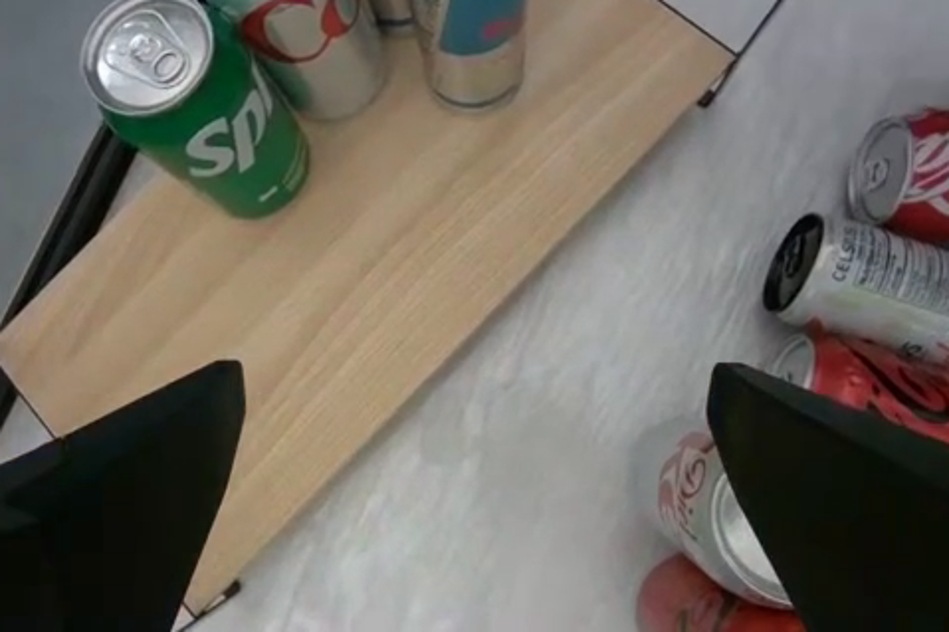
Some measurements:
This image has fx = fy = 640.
farther from camera (the green can @ (197, 109) vs the red Coca-Cola can @ (936, 169)): The red Coca-Cola can
length (the green can @ (197, 109)): 12.0 cm
grip width for the green can @ (197, 109): 5.8 cm
